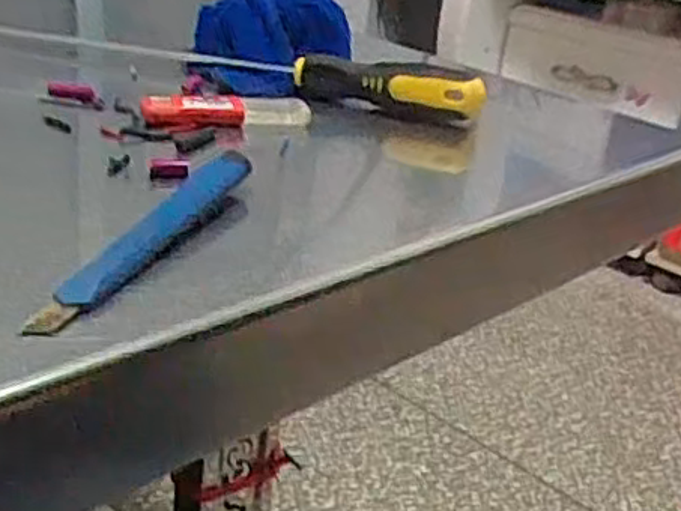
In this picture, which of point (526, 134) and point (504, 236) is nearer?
point (504, 236)

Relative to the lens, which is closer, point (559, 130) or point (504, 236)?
point (504, 236)

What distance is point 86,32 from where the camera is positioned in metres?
1.75

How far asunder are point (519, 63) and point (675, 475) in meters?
1.06

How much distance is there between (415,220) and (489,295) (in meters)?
0.16

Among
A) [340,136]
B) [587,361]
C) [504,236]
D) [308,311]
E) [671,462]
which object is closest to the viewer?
[308,311]

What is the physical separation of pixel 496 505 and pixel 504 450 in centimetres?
12.7

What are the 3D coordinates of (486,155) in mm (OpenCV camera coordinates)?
(85, -58, 528)

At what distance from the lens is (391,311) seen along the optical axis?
1.144ft

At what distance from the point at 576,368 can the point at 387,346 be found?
1329 millimetres

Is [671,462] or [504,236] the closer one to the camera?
[504,236]

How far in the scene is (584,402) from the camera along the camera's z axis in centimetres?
152.8

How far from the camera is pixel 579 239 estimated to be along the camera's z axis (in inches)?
17.35

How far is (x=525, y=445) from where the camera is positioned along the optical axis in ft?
4.55

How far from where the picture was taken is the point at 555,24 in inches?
81.58

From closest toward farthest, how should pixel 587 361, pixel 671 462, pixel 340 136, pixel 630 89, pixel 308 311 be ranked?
pixel 308 311
pixel 340 136
pixel 671 462
pixel 587 361
pixel 630 89

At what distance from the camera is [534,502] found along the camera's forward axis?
4.180 ft

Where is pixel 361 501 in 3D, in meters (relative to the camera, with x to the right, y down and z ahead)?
(0.028, 0.333, 1.223)

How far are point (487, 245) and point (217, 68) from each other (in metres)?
0.23

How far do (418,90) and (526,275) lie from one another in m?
0.13

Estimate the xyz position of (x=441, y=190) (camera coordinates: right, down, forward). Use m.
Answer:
(0.059, -0.039, 0.534)

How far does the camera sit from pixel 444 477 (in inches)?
50.99

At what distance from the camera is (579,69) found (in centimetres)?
207.0
